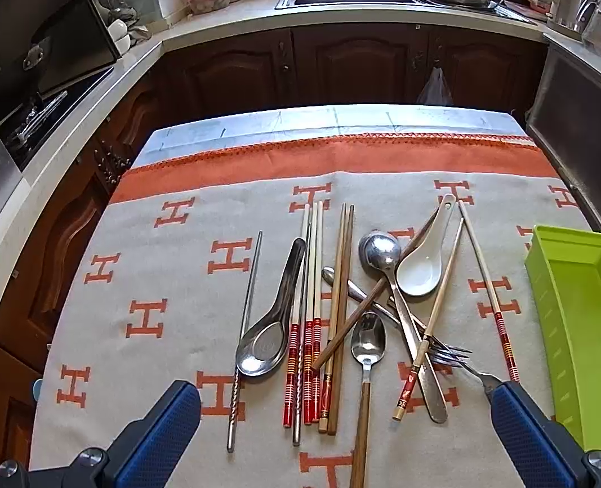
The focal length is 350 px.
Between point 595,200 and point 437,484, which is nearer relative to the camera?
point 437,484

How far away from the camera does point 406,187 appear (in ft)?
1.318

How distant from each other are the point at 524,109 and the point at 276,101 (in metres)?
0.784

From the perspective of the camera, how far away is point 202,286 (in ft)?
1.119

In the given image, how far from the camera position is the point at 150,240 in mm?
396

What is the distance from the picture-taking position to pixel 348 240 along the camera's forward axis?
349mm

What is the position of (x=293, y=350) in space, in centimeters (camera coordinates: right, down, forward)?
(-0.7, 8.9, 28.1)

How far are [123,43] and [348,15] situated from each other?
0.593 meters

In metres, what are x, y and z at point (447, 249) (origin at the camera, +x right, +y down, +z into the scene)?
(0.151, 0.003, 0.336)

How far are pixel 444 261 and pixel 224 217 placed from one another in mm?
249

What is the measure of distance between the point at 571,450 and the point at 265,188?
406 mm

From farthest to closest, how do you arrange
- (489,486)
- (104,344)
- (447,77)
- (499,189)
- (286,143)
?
1. (447,77)
2. (286,143)
3. (499,189)
4. (104,344)
5. (489,486)

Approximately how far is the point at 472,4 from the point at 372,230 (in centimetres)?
99.2

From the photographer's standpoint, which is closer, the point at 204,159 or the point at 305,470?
the point at 305,470

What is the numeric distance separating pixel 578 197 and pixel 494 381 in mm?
743

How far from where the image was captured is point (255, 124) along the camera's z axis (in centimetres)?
54.8

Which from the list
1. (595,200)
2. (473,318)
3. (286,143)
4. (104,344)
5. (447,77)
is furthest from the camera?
(447,77)

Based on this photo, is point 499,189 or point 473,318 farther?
point 499,189

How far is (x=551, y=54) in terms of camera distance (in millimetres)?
693

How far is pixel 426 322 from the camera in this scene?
0.286 metres

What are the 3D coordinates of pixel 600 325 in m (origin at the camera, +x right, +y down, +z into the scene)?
(0.303, 0.073, 0.248)

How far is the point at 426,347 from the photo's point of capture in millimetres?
255

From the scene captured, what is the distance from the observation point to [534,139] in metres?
0.859
